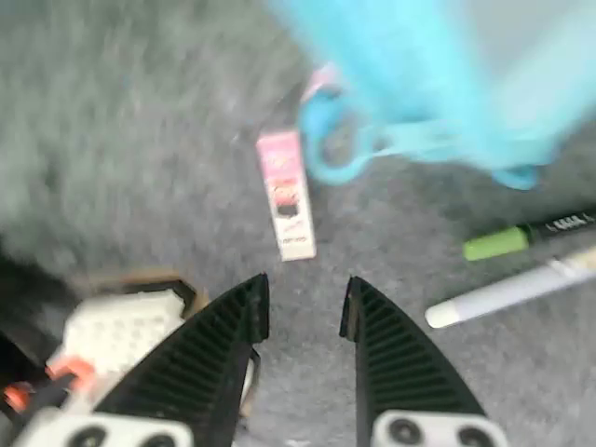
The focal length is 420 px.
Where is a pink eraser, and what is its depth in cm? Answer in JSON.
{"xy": [286, 196], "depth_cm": 18.0}
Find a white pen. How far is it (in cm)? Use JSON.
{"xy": [507, 296], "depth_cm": 20.1}
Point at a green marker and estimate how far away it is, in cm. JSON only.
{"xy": [531, 233], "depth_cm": 18.8}
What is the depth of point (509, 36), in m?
0.15
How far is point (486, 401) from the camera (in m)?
0.25
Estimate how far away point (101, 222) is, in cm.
20.4
